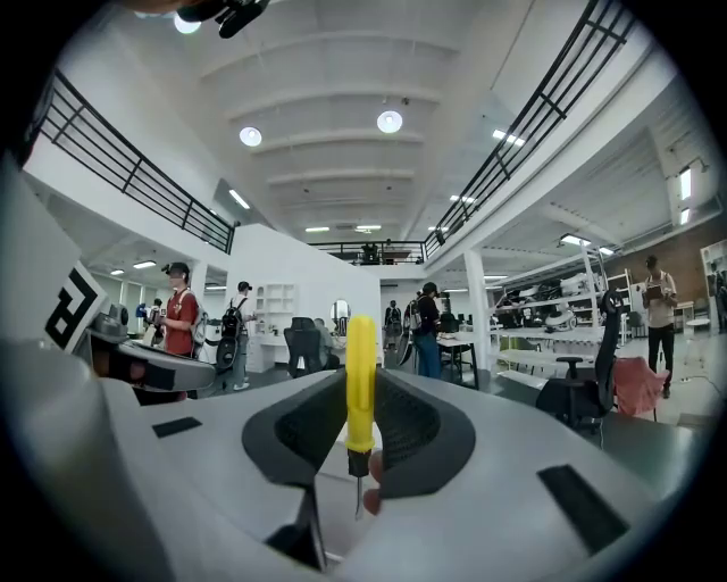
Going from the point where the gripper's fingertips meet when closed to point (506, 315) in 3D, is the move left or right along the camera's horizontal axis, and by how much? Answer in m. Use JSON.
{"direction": "right", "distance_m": 2.637}

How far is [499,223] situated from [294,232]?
341.37 inches

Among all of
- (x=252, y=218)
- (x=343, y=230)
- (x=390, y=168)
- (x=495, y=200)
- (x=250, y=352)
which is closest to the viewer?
(x=495, y=200)

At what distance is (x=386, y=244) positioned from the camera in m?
6.091

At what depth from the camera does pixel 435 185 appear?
4.490 metres

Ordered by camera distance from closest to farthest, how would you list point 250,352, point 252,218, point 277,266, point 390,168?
1. point 250,352
2. point 277,266
3. point 390,168
4. point 252,218

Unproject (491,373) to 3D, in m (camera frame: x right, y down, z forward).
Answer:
(2.297, 1.553, 2.470)

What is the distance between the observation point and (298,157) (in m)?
4.576

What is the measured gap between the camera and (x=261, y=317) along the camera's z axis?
11.239ft

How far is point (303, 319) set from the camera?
209.4 centimetres

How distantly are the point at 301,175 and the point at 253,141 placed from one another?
2633 millimetres

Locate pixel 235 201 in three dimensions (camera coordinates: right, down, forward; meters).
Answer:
(-5.075, -3.392, 5.494)

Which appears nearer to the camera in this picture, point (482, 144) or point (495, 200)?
point (495, 200)

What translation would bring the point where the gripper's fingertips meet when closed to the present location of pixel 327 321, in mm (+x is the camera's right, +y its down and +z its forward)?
(-747, 672, 3450)

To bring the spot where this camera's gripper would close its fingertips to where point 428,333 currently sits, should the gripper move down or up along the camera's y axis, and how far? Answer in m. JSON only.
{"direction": "down", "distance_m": 0.532}

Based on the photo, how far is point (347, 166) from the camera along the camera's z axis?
5081mm

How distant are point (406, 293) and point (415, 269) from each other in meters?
0.894

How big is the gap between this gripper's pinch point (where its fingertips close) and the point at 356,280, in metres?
3.699

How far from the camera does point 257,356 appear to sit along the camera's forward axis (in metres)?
2.959

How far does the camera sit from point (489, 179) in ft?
8.630

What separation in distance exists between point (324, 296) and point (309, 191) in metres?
4.761

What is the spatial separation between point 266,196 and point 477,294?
7.433 metres

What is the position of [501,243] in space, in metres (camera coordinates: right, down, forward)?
(3.064, -0.957, 3.146)

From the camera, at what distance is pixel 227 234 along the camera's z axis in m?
3.940

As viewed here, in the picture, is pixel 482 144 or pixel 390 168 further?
pixel 390 168

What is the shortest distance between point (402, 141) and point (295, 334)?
5.780 meters
